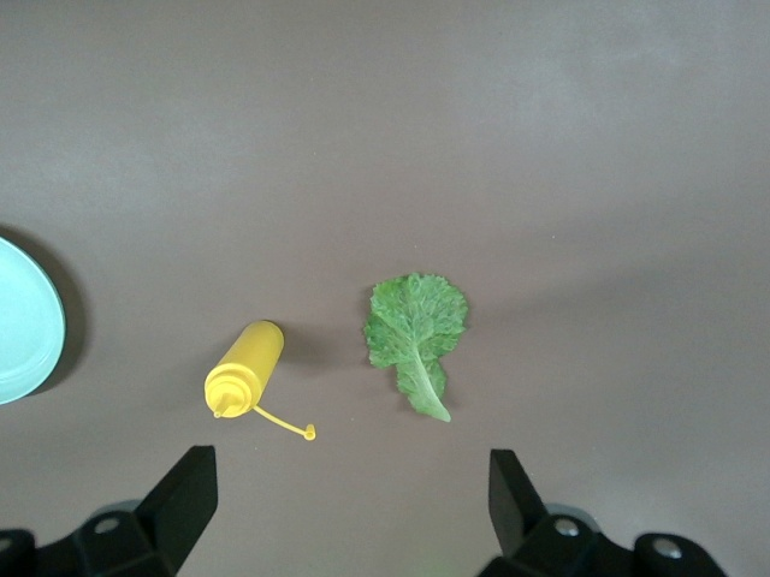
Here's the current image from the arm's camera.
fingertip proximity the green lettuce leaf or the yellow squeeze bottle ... The yellow squeeze bottle.
